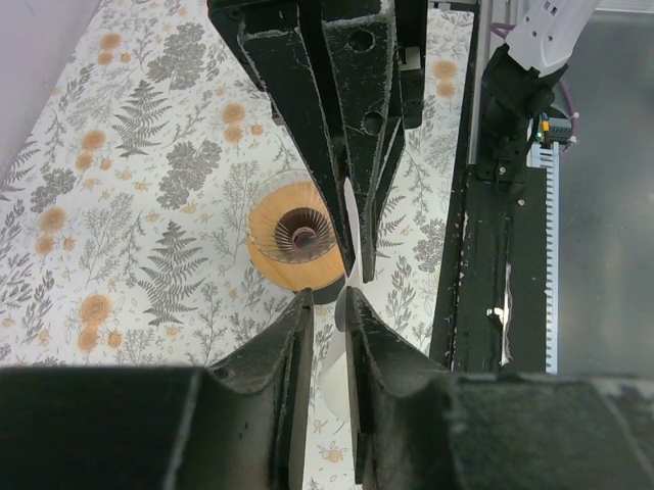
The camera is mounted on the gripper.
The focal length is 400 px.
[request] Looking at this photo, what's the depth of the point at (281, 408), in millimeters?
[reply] 61 millimeters
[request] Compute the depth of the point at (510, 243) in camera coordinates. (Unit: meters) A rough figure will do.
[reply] 0.55 meters
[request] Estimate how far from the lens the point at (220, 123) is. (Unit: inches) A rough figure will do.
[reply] 26 inches
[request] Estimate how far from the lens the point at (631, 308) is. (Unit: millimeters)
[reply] 509 millimeters
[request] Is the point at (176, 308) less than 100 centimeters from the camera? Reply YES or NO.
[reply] YES
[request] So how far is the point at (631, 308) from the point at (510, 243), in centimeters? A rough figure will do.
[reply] 17 centimeters
